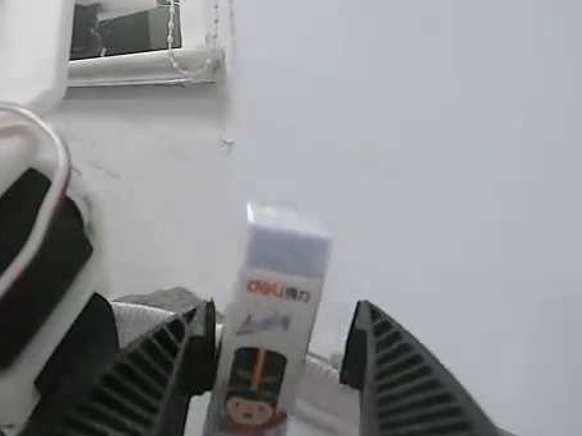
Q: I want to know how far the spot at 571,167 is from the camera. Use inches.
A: Roughly 13.7 inches.
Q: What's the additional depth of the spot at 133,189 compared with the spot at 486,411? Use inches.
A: Roughly 9.8 inches.
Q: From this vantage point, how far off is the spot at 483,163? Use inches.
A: Roughly 15.1 inches.
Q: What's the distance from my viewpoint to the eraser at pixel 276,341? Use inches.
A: Roughly 4.6 inches.
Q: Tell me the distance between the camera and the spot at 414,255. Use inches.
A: Roughly 17.3 inches.
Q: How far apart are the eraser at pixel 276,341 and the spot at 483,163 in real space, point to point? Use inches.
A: Roughly 12.0 inches.
